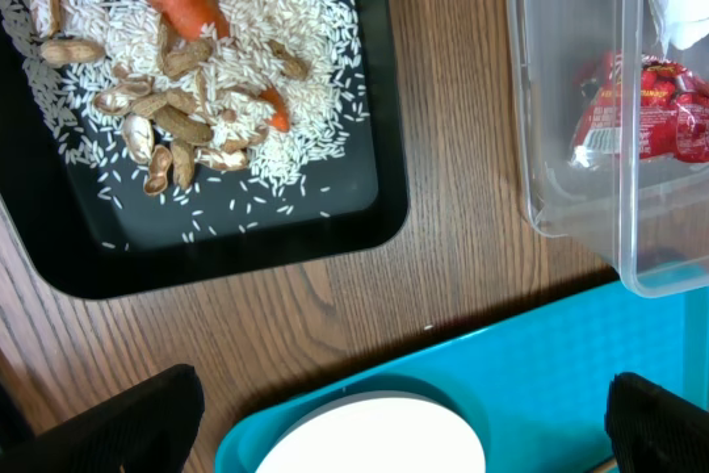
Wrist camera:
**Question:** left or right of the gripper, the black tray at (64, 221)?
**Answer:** Left.

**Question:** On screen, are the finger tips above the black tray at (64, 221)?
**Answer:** No.

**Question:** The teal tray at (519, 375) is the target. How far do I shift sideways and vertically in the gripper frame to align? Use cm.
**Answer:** Right 9.2 cm, then down 18.1 cm.

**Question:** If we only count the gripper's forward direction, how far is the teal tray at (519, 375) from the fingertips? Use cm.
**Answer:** Approximately 19.3 cm.

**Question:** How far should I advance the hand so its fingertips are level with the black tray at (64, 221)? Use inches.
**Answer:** Approximately 5.3 in.

